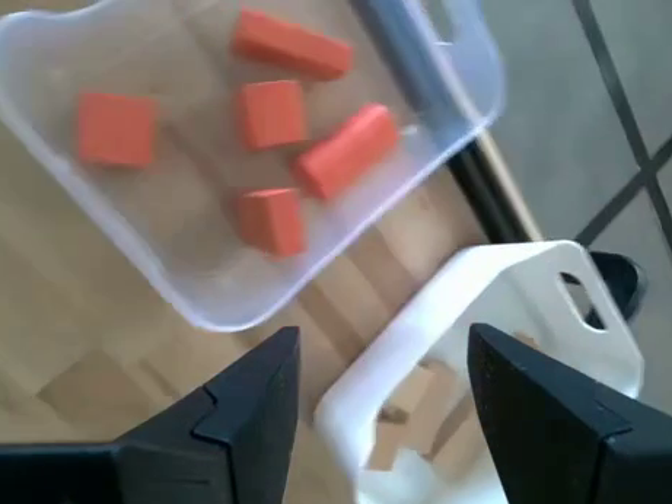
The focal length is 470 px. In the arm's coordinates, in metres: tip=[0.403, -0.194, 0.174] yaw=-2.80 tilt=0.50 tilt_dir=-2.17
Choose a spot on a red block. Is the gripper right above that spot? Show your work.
Red block: pixel (117, 117)
Going straight down, the gripper lands at: (236, 273)
Gap right in the picture ≈ -0.060 m
Gap up in the picture ≈ 0.076 m
Picture right, in the arm's axes = (cos(yaw), sin(yaw)) = (cos(-2.80), sin(-2.80)) = (-0.942, -0.335)
Picture up, in the arm's axes = (-sin(yaw), cos(yaw)) = (0.335, -0.942)
Move = gap right × picture right + gap up × picture up = -0.060 × (-0.942, -0.335) + 0.076 × (0.335, -0.942) = (0.082, -0.051) m
Target = tip + move = (0.403, -0.194) + (0.082, -0.051) = (0.485, -0.245) m
Length of the move = √(0.082² + (-0.051)²) = 0.097 m
Lined up (within 0.02 m)? 0.097 ≥ 0.02, so no
